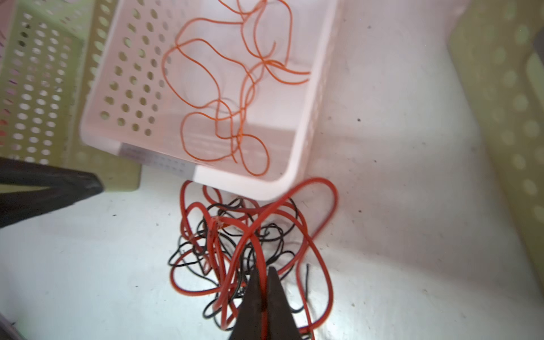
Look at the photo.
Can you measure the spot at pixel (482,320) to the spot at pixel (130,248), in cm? 33.6 cm.
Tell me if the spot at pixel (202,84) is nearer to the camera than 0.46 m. Yes.
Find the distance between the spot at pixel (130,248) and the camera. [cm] 24.5 cm.
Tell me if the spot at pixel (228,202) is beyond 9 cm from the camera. Yes.
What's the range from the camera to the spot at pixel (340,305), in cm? 15.5 cm.
